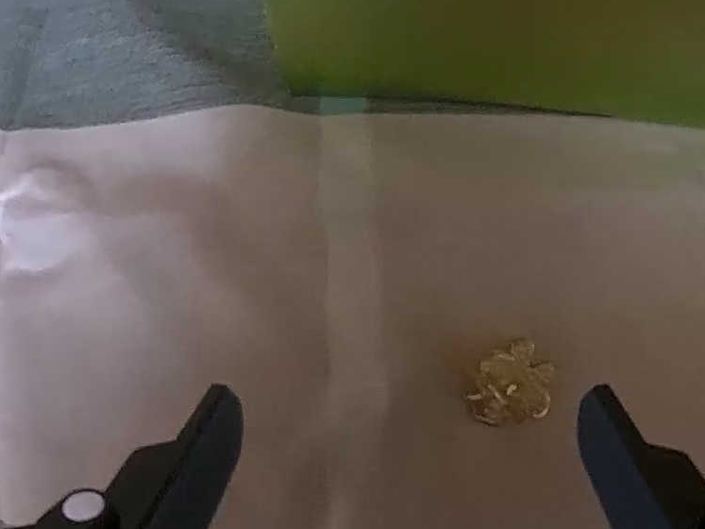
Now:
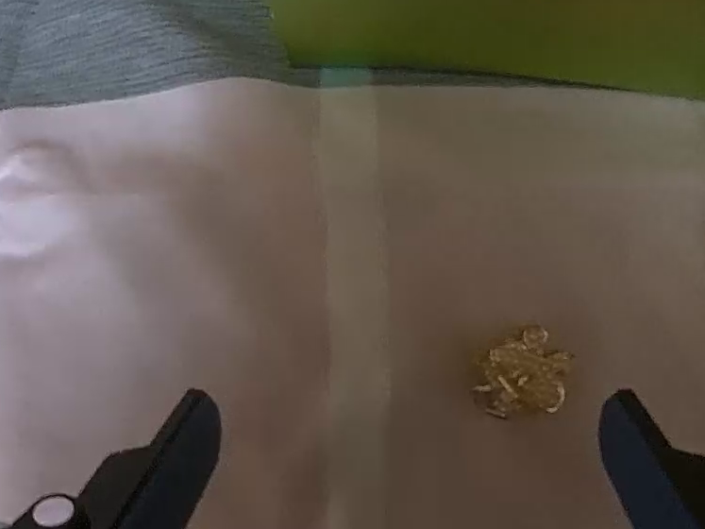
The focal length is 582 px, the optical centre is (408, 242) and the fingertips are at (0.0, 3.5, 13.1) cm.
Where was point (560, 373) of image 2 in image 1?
[546, 382]
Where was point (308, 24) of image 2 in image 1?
[309, 55]
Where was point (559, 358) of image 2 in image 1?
[545, 368]
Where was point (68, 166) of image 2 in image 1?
[79, 186]
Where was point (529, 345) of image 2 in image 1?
[517, 356]
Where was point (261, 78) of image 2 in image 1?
[265, 106]
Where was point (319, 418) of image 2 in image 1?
[320, 425]
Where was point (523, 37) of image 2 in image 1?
[511, 69]
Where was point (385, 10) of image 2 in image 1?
[382, 46]
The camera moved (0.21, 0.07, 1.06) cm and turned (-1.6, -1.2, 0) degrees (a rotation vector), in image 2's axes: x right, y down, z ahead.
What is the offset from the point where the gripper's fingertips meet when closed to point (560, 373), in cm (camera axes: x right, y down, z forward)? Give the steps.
Match in image 1: (546, 382)
Lens distortion: small
Corrected for the turn = (546, 382) rotated by (1.6, 1.2, 0) degrees = (558, 366)
Disparity in y = 366 - 373 = -7 px, too small to triangulate
Depth by eye ≈ 13.1 cm
Right of the camera ≈ 3.6 cm
Down from the camera ≈ 3.1 cm
Offset = (right, down, depth) - fingertips = (3.6, 3.1, 13.1) - (0.0, 3.5, 13.1) = (3.6, -0.4, 0.0) cm
Would closing now pinch that exact spot? maybe
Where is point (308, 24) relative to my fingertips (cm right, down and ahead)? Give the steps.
Match in image 1: (309, 55)
Lens distortion: too large to triangulate
Depth by eye ≈ 14.0 cm
Right of the camera ≈ -2.6 cm
Down from the camera ≈ -5.6 cm
Offset = (right, down, depth) - fingertips = (-2.6, -5.6, 14.0) - (0.0, 3.5, 13.1) = (-2.6, -9.1, 0.9) cm
Would closing now pinch that exact spot? no
